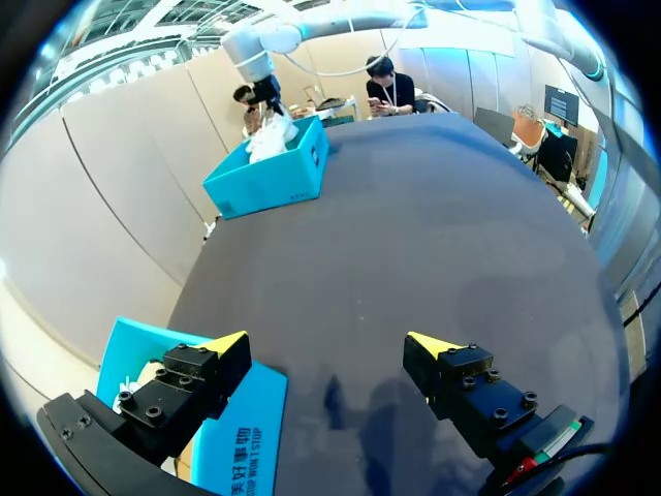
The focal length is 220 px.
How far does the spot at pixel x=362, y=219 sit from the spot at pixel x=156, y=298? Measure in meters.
About 1.458 m apart.

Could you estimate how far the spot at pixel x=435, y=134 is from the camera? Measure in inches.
The depth is 25.4 in.

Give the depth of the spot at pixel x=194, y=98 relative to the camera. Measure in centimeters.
Approximately 155.2 cm.

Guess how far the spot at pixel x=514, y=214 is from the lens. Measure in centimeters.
About 32.7 cm.

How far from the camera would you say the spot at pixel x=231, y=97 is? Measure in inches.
The camera is 74.5 in from the spot at pixel x=231, y=97.

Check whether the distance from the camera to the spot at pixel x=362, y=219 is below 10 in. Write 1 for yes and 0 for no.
0

